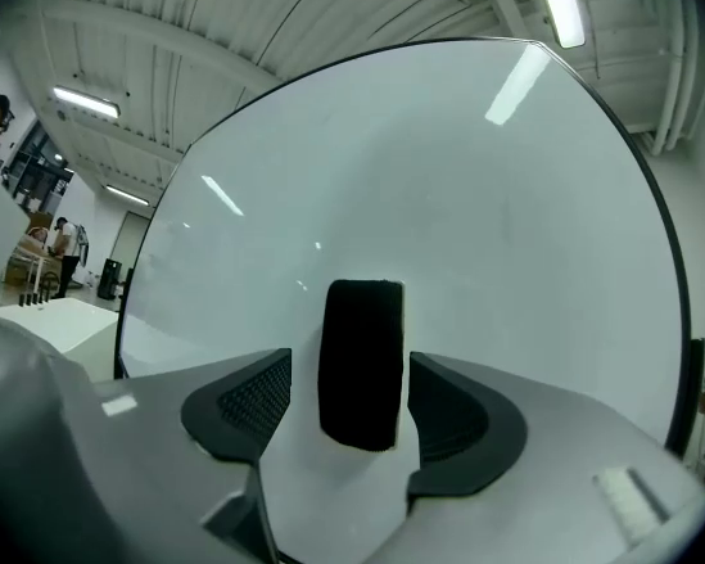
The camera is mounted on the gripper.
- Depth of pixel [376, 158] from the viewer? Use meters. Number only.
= 0.179
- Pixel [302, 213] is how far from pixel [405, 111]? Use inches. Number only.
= 7.0
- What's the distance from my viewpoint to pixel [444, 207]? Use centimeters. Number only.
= 14.4
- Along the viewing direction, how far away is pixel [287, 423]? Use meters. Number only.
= 0.158
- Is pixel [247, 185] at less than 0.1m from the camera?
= nope
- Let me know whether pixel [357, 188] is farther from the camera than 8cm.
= yep
